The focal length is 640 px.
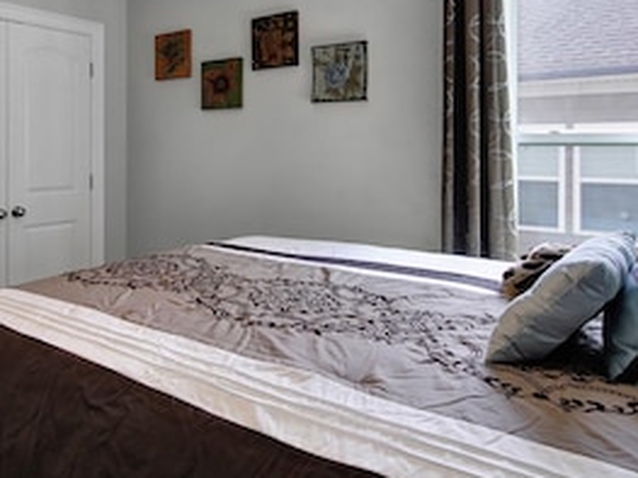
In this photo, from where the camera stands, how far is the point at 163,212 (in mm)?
3945

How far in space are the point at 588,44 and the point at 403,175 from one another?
3.04 feet

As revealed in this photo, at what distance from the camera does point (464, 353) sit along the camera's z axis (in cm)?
131

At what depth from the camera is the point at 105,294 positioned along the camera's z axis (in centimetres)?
164

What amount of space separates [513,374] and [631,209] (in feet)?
6.02

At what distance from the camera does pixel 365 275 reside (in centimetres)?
203

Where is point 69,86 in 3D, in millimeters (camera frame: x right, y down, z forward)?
(-1515, -924, 3591)

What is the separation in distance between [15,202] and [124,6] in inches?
59.1

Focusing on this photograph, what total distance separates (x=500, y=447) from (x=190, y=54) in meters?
3.25

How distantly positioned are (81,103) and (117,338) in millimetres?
2801

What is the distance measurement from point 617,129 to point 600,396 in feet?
6.36

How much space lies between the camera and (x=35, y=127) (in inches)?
135

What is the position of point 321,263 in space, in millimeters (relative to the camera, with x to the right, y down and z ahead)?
(-10, 73, 2234)

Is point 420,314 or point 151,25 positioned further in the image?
point 151,25

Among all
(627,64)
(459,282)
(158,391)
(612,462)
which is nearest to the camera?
(612,462)

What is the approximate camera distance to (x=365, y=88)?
3152 mm

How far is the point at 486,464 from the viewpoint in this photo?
0.88m

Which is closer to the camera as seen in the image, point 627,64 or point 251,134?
point 627,64

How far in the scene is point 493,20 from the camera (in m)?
2.67

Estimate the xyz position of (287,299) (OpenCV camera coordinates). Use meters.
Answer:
(-0.10, 0.15, 1.69)

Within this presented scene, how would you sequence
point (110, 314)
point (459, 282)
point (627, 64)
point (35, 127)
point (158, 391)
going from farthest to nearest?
point (35, 127)
point (627, 64)
point (459, 282)
point (110, 314)
point (158, 391)

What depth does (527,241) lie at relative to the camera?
3.02m

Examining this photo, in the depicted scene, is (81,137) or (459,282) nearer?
(459,282)
